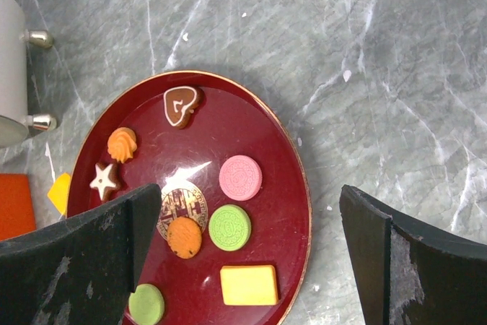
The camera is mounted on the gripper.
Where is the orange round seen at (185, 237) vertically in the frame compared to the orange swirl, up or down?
down

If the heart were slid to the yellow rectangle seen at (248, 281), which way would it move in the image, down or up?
down

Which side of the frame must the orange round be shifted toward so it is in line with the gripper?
right

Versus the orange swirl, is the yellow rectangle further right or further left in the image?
right

